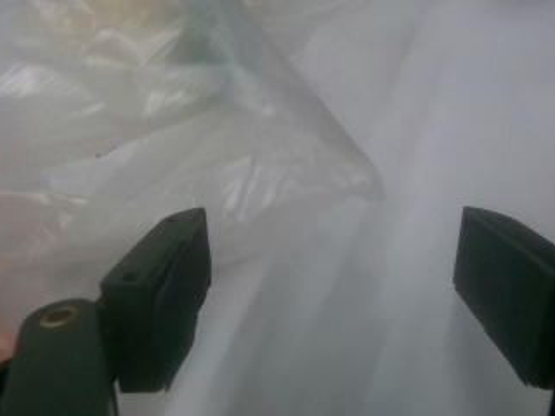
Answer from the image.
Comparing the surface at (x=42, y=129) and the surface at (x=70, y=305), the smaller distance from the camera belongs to the surface at (x=70, y=305).
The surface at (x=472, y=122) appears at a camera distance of 17.6 centimeters.
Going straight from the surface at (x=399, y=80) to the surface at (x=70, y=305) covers 17.9 centimeters.
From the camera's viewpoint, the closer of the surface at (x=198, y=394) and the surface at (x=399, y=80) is the surface at (x=198, y=394).
